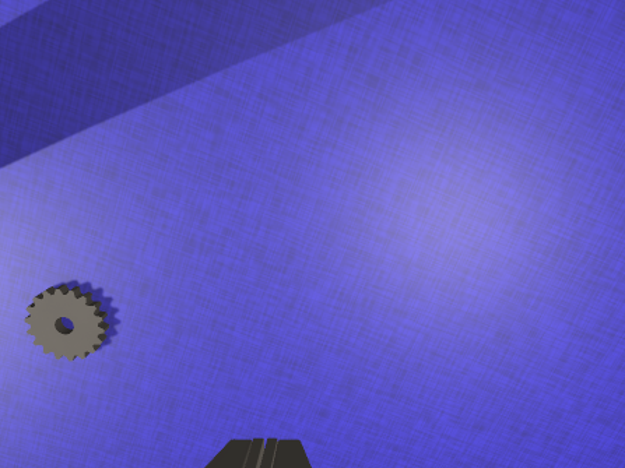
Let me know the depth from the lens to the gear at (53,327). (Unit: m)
0.397 m.
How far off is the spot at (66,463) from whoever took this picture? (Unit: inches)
About 17.1 in.
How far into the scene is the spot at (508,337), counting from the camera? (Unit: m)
That's 0.390 m.
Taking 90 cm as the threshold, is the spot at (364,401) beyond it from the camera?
no
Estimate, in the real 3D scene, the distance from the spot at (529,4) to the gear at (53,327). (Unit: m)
Best guess: 0.374 m.
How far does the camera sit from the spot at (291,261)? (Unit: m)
Depth: 0.385 m.
